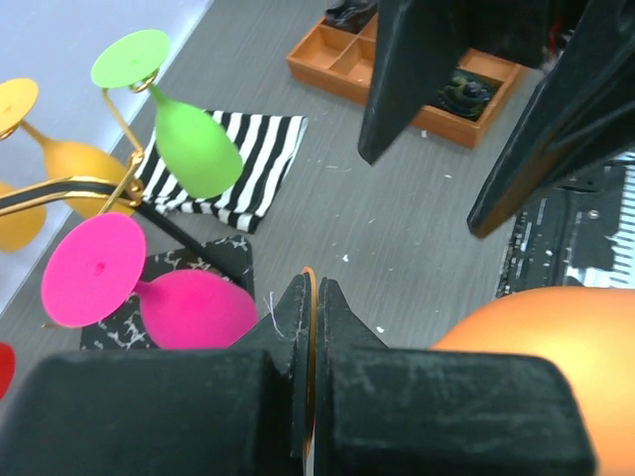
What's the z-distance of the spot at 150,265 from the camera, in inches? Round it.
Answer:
23 inches
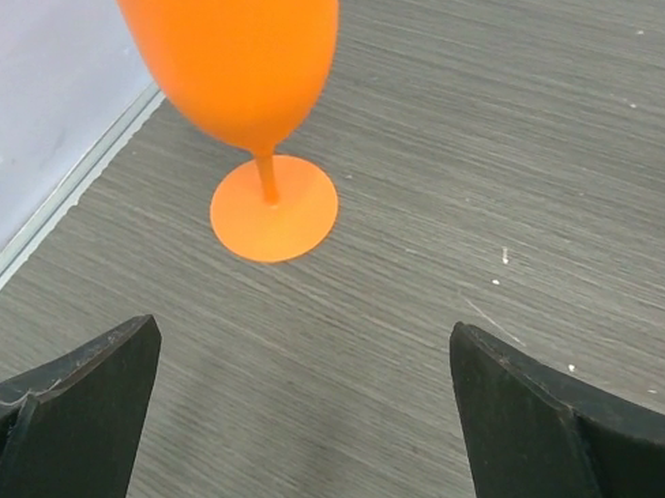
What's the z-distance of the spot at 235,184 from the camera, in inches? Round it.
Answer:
13 inches
